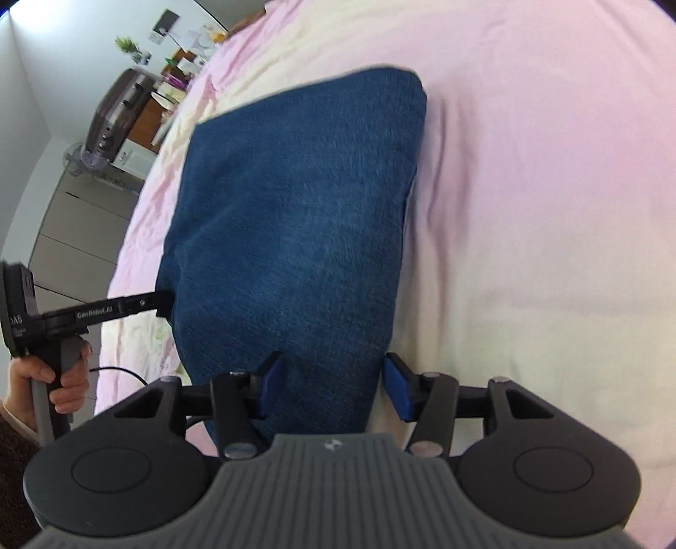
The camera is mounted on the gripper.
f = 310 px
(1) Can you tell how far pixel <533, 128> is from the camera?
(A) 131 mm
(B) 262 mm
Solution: A
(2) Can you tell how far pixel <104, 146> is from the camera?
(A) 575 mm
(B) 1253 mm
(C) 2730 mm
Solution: B
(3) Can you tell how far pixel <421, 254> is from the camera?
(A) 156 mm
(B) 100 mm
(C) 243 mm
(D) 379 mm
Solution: A
